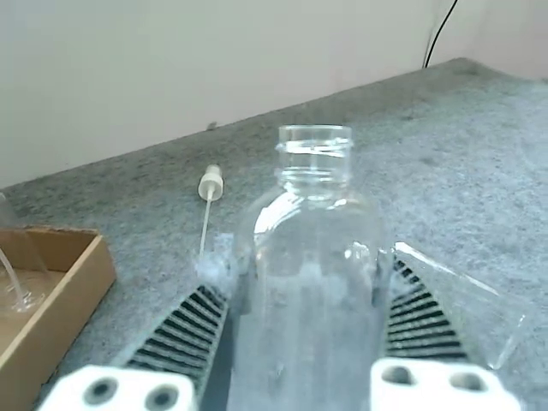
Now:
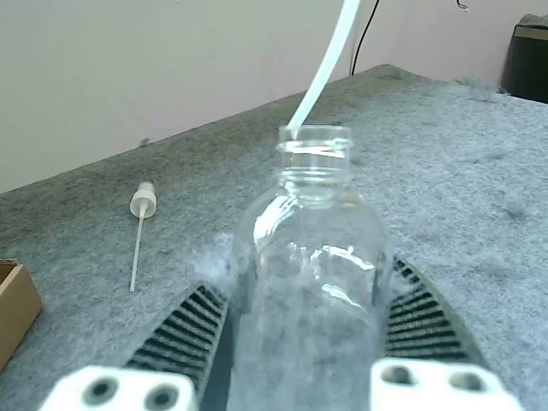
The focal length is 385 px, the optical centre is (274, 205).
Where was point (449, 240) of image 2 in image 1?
[530, 253]
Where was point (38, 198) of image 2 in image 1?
[112, 173]
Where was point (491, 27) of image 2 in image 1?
out of view
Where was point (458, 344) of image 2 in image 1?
on the gripper
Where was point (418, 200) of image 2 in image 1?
[495, 207]
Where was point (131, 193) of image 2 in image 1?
[199, 175]
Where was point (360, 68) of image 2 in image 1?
[435, 61]
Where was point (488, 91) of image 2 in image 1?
out of view
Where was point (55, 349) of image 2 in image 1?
[126, 319]
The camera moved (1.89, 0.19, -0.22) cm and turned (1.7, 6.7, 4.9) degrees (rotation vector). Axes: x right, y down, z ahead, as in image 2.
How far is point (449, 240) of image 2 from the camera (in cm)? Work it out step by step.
Same point in image 1: (530, 253)
Lens distortion: small
Without the rotation = (530, 253) rotated by (-1.7, -6.7, -4.9) degrees = (474, 242)
Disparity in x = 474 − 449 = 25 px
Pixels from centre = 474 − 274 = 200 px
Depth = (focal length × move right − pixels from centre × move ahead) / disparity = (385 × 1.89 − 200 × (-0.22)) / 25 = (727.65 − (-44)) / 25 = 771.65 / 25 = 30.9 cm
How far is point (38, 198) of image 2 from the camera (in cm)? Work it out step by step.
Same point in image 1: (112, 173)
Lens distortion: small
Without the rotation = (112, 173) rotated by (-1.7, -6.7, -4.9) degrees = (55, 200)
Disparity in x = 55 − 38 = 17 px
Pixels from centre = 55 − 274 = -219 px
Depth = (focal length × move right − pixels from centre × move ahead) / disparity = (385 × 1.89 − (-219) × (-0.22)) / 17 = (727.65 − 48.18) / 17 = 679.47 / 17 = 40.0 cm
